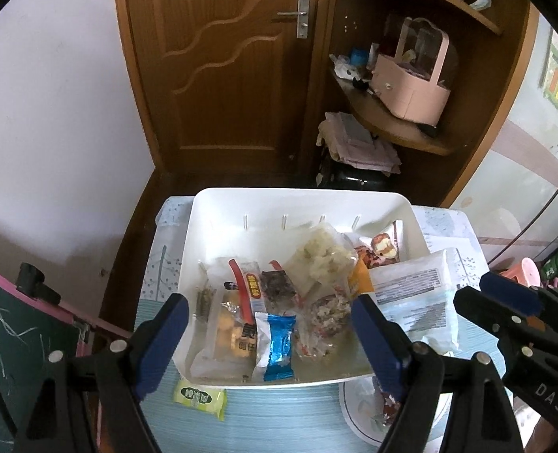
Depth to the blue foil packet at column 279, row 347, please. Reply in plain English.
The depth of the blue foil packet at column 279, row 347 is 23.4 cm.

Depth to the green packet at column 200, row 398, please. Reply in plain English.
The depth of the green packet at column 200, row 398 is 22.1 cm.

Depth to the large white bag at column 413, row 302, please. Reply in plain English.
The depth of the large white bag at column 413, row 302 is 24.5 cm.

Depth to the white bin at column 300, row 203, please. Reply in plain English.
The depth of the white bin at column 300, row 203 is 34.6 cm.

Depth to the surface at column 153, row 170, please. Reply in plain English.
The depth of the surface at column 153, row 170 is 128.3 cm.

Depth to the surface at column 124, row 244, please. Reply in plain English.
The depth of the surface at column 124, row 244 is 98.8 cm.

